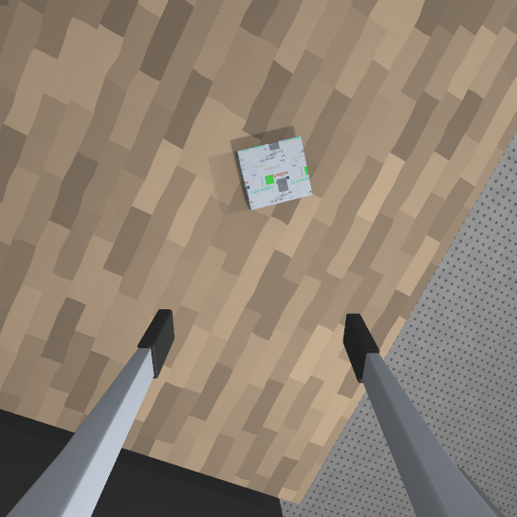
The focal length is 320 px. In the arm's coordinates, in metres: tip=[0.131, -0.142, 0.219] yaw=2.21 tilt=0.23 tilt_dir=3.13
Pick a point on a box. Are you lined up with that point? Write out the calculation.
Box: at (274, 173)
Going straight down, the gripper lands at: (229, 236)
Offset right in the image ≈ 0.054 m
Offset up in the image ≈ 0.082 m
Image right, in the arm's axes = (cos(yaw), sin(yaw)) = (cos(2.21), sin(2.21)) = (-0.597, 0.803)
Image up, in the arm's axes = (-sin(yaw), cos(yaw)) = (-0.803, -0.597)
Move = offset right × image right + offset up × image up = 0.054 × (-0.597, 0.803) + 0.082 × (-0.803, -0.597) = (-0.098, -0.006) m
New position = tip + move = (0.131, -0.142) + (-0.098, -0.006) = (0.033, -0.148) m
Length of the move = √((-0.098)² + (-0.006)²) = 0.098 m
Lined up (within 0.02 m)? 0.098 ≥ 0.02, so no
